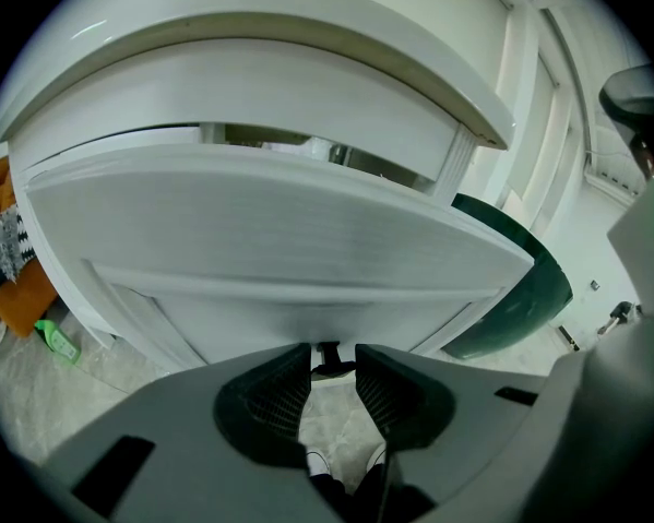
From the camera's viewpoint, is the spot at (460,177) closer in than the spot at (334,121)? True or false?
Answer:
false
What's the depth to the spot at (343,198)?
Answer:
The spot at (343,198) sits about 5.7 cm away.
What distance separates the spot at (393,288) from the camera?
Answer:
Somewhere near 8.4 cm.
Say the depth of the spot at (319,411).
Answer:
The spot at (319,411) sits about 41.1 cm away.
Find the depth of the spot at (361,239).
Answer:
I'd say 6.7 cm.
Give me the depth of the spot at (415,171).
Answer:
Its depth is about 18.4 cm.
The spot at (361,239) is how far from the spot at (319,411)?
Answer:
59.3 cm or so.
